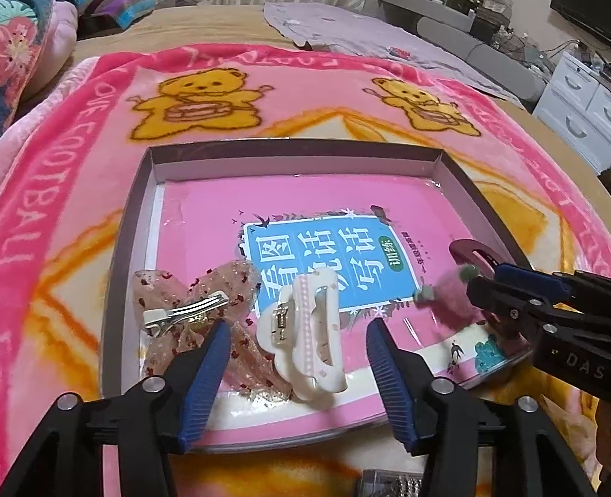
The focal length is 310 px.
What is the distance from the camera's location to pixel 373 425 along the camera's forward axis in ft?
0.404

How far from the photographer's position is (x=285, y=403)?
15.4 centimetres

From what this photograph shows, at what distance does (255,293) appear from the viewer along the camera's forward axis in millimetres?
190

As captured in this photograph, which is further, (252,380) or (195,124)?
(195,124)

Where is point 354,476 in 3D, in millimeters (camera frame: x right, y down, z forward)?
(28, 124, 132)

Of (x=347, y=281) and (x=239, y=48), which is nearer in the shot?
(x=347, y=281)

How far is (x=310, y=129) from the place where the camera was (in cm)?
34.5

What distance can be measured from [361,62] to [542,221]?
1.492 ft

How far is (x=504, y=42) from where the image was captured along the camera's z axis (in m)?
1.362

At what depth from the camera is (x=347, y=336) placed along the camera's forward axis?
0.615 feet

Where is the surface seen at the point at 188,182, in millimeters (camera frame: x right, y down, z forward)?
(-104, -60, 256)

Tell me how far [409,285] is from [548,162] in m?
0.524

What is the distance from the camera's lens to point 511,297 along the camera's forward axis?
0.467ft

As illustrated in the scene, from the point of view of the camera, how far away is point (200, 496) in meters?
0.113

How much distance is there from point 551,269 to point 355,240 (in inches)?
9.72

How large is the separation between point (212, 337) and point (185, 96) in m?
0.380

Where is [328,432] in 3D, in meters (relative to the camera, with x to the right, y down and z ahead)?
(0.011, 0.081, 0.118)

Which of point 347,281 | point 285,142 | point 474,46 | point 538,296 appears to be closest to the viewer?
point 538,296

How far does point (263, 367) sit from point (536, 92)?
72.85 inches

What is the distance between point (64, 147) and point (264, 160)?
25.2cm

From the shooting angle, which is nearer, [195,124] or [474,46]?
[195,124]

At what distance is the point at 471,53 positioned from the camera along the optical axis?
57.02 inches

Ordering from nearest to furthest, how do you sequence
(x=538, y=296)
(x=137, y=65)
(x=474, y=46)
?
(x=538, y=296), (x=137, y=65), (x=474, y=46)
